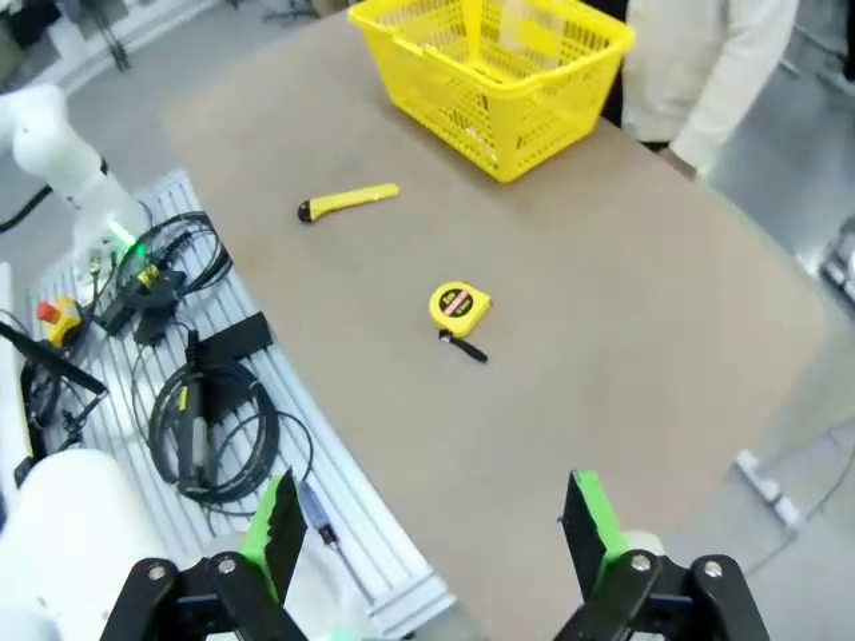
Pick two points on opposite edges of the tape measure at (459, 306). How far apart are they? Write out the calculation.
True size ≈ 7.7 cm
Opposite edges: (457, 347), (461, 281)
Size in the image = √((461 - 457)² + (347 - 281)²) = 66 px
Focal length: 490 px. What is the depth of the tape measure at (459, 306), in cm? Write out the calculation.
Distance = focal length × true size / size in the image = 490 × 7.7 / 66 = 57.2 cm
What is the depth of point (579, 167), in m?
0.65
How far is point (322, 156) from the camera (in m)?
0.72
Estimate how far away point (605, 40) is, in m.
0.55
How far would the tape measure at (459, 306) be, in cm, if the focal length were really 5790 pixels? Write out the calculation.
Distance = focal length × true size / size in the image = 5790 × 7.7 / 66 = 675.5 cm
